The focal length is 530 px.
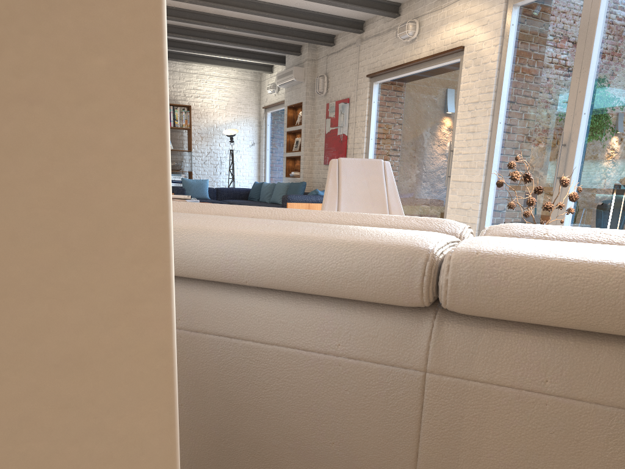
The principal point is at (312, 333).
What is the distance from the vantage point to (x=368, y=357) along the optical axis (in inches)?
31.3

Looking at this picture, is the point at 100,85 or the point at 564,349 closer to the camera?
the point at 100,85

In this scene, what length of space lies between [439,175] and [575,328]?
6240mm

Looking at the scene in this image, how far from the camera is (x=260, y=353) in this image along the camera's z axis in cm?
87

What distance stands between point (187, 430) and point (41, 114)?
2.30 feet

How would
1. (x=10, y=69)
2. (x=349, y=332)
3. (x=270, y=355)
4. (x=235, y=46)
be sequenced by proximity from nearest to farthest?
(x=10, y=69) → (x=349, y=332) → (x=270, y=355) → (x=235, y=46)

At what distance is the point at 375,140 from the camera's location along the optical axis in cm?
771

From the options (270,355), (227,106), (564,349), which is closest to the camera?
(564,349)

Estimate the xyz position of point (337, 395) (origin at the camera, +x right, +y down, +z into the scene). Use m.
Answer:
(0.04, 0.10, 0.83)

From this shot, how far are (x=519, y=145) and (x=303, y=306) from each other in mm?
5300

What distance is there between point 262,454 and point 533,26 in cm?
565

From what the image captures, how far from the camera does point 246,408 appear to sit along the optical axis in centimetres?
91

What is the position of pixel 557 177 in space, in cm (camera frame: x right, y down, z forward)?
(224, -143, 486)

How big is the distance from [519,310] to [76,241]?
529 mm

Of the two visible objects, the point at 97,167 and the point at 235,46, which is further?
the point at 235,46

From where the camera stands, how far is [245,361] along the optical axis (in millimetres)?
890

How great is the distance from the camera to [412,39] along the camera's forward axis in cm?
658

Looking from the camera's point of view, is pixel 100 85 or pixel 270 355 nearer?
pixel 100 85

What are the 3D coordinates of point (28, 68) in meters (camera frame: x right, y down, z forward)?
(-0.19, -0.18, 0.36)

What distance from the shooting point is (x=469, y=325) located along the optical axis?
74 cm

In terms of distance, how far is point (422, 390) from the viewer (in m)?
0.77

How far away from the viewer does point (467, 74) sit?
5.79 m

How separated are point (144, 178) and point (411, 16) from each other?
7.37 m
